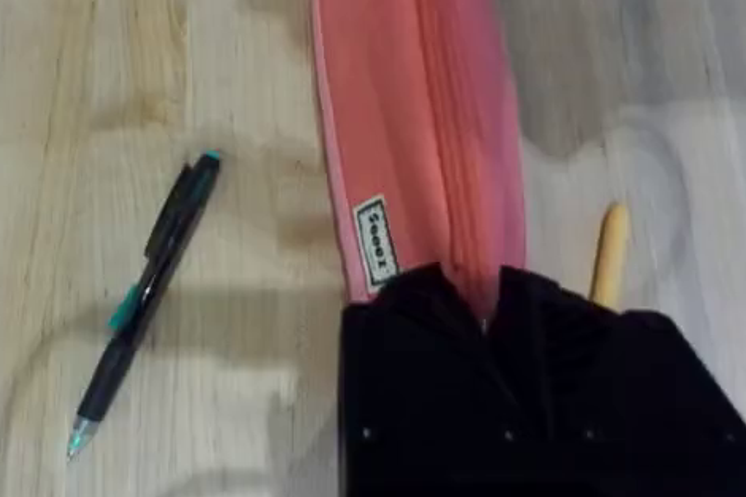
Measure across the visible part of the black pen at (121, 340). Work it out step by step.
Real size ≈ 14.7 cm
Opposite edges: (68, 454), (211, 151)
Size in pixels = √((211 - 68)² + (454 - 151)²) = 335 px
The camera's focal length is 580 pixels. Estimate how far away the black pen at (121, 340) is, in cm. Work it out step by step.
Distance = focal length × real size / size in pixels = 580 × 14.7 / 335 = 25.5 cm
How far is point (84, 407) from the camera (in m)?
0.25
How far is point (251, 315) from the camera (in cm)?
26.6
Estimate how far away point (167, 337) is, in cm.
26.2
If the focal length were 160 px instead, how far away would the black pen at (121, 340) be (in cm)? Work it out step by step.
Distance = focal length × real size / size in pixels = 160 × 14.7 / 335 = 7.0 cm
